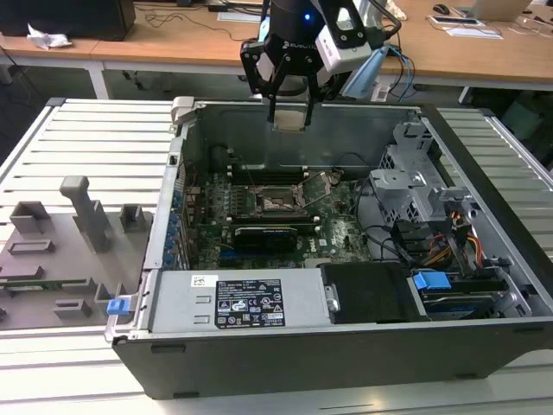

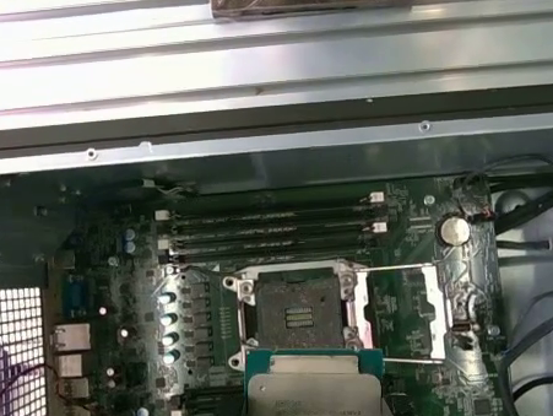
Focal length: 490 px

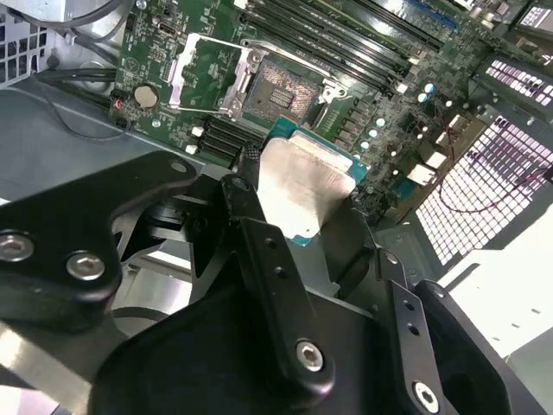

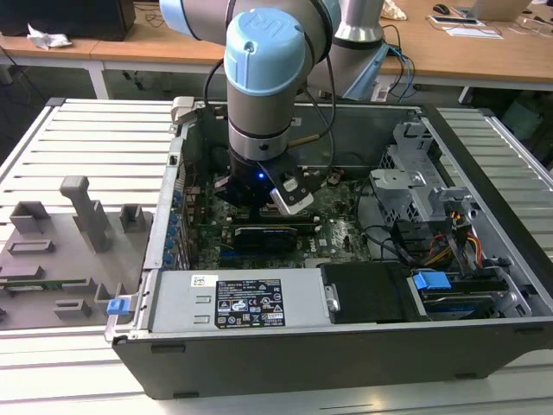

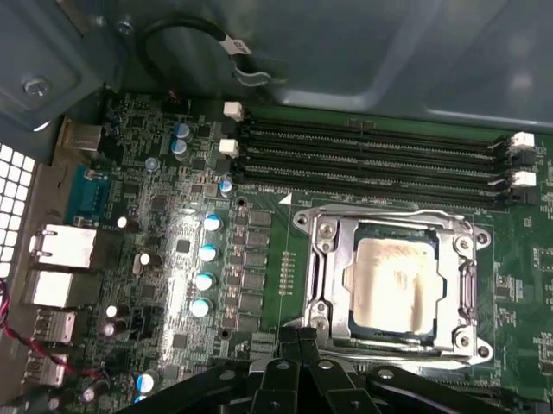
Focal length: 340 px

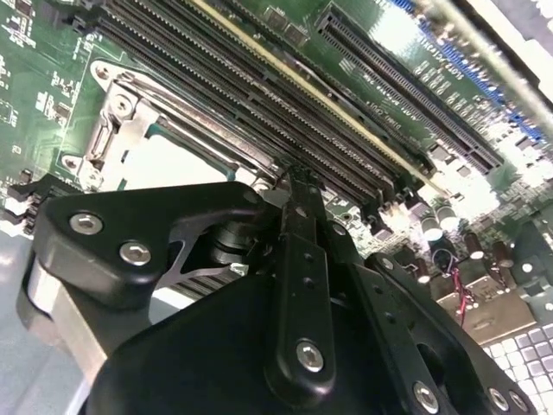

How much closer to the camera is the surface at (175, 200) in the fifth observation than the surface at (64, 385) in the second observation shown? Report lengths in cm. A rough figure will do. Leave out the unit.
14
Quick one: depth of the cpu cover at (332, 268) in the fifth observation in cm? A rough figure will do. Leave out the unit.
17
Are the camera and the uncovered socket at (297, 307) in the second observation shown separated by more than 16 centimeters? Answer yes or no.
yes
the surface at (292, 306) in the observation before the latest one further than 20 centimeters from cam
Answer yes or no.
no
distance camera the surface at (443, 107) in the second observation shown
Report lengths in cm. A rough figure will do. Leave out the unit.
20
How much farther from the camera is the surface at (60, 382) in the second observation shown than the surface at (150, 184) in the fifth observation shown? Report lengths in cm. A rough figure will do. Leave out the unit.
14
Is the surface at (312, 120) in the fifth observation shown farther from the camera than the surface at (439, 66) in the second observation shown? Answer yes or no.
no
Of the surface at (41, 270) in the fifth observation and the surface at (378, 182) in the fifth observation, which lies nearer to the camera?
surface at (41, 270) in the fifth observation
